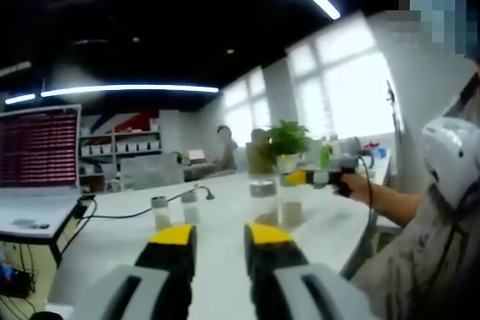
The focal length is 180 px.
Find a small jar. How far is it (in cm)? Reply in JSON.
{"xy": [160, 208], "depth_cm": 42.9}
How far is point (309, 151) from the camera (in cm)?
125.1
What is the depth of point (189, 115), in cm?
573.5
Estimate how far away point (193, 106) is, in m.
5.85
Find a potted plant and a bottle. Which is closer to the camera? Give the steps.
Potted plant: pixel (286, 147), depth ≈ 115.1 cm
Bottle: pixel (263, 190), depth ≈ 33.7 cm
Depths: 33.7 < 115.1
Answer: bottle
